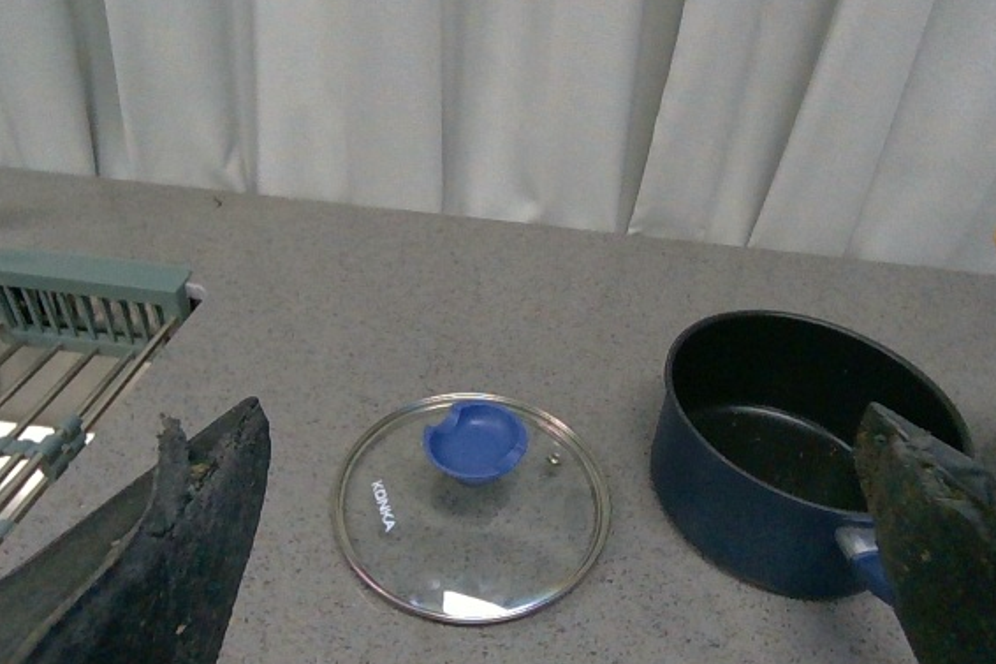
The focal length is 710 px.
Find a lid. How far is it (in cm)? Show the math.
Pixel: (460, 548)
Endpoints: (341, 472), (600, 546)
Apparent span = sqrt((600 - 341)^2 + (546 - 472)^2) = 269 px
True span ≈ 16.6 cm
Distance from the camera = focal length * true span / apparent span = 710 * 16.6 / 269 = 43.8 cm
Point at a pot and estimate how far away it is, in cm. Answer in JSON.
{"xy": [768, 390], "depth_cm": 50.4}
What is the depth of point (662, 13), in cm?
62.3
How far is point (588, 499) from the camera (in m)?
0.44
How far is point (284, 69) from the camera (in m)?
0.69
